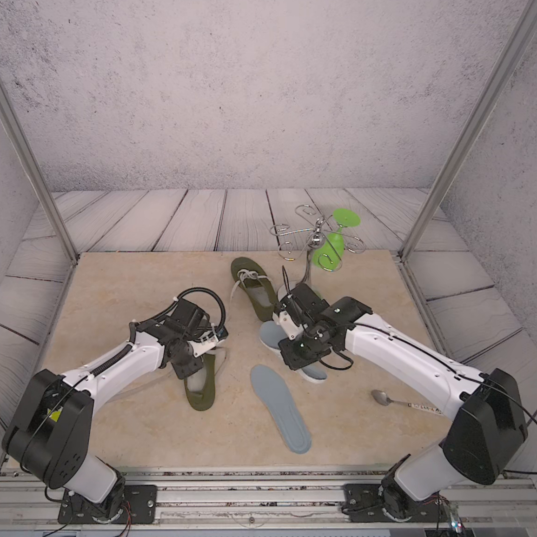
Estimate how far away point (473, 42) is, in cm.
79.1
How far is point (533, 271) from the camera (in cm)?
76.6
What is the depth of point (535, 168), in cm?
75.5
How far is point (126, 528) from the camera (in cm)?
71.2
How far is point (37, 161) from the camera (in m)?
0.996
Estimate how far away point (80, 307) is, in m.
1.105
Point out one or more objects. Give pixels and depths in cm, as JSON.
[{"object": "chrome metal stand", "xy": [311, 232], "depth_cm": 88.2}]
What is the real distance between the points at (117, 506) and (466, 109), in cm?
122.1
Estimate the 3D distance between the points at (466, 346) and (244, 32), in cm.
98.6
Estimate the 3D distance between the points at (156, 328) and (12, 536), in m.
0.534
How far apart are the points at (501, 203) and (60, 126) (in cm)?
112.7
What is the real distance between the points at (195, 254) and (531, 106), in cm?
95.0
